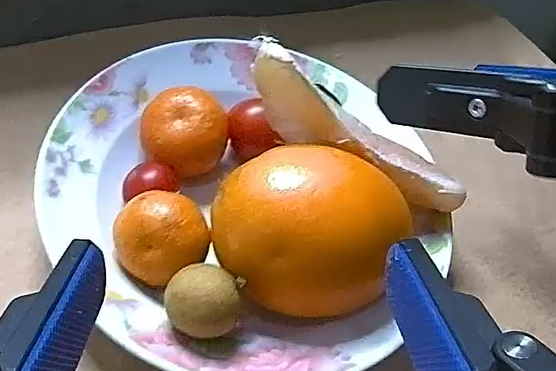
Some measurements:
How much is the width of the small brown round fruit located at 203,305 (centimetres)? 2.5 centimetres
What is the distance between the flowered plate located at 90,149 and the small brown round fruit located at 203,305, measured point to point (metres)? 0.094 metres
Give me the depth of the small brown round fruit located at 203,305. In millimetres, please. 151 millimetres
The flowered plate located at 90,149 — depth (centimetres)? 21.2 centimetres
